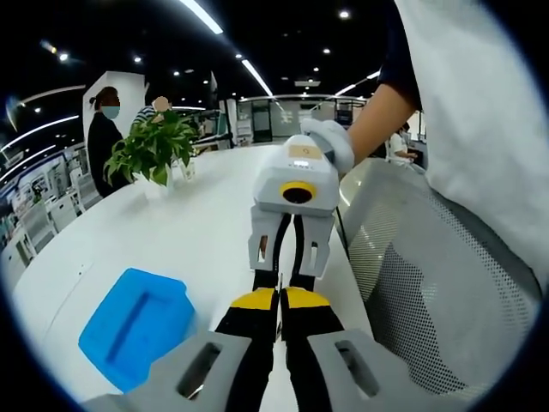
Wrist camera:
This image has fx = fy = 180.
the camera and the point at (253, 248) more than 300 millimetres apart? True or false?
False

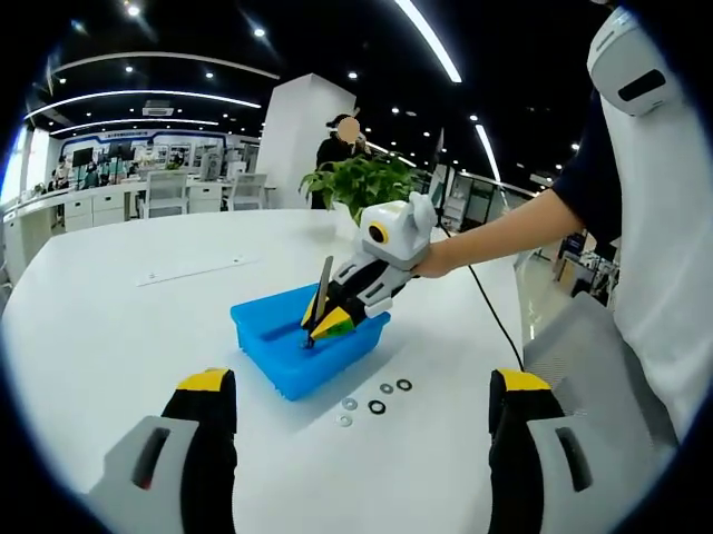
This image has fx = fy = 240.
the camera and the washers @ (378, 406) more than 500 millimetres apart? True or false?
False

